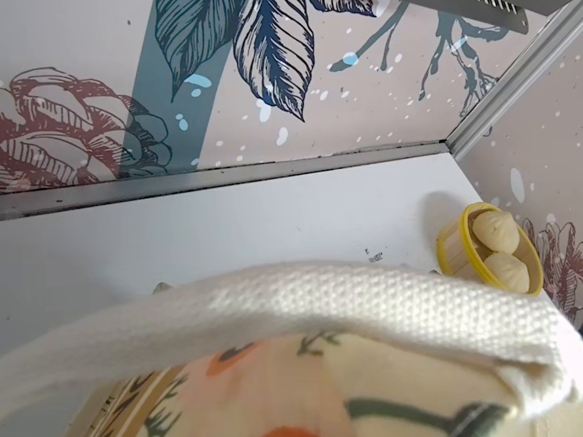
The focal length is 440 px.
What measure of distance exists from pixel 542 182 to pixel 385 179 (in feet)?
1.103

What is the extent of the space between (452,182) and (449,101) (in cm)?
14.2

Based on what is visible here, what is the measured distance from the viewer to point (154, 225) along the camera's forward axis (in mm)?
486

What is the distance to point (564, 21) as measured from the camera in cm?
68.6

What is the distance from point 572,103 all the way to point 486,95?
16.5cm

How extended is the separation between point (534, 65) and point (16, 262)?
31.58 inches

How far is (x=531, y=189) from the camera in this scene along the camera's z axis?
2.608 ft

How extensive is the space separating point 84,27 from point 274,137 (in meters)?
0.269

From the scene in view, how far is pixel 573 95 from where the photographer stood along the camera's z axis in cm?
70.1

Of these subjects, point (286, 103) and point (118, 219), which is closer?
point (118, 219)

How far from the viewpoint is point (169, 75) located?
0.454m

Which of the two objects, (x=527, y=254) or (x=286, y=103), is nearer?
(x=286, y=103)

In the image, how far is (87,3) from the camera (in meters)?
0.368

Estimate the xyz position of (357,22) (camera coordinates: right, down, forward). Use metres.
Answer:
(0.081, -0.217, 0.509)

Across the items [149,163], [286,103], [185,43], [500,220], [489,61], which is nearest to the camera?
[185,43]

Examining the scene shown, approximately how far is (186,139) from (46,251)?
175 millimetres

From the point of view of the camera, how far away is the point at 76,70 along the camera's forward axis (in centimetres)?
40.9

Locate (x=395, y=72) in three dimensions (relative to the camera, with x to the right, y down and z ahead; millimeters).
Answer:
(155, -202, 625)

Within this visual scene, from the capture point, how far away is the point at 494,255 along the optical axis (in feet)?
2.064

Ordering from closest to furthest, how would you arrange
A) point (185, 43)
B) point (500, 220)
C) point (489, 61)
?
point (185, 43), point (500, 220), point (489, 61)

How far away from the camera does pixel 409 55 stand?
610 millimetres

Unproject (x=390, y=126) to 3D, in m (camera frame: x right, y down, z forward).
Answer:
(0.176, -0.150, 0.744)

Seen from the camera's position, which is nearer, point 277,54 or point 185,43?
point 185,43
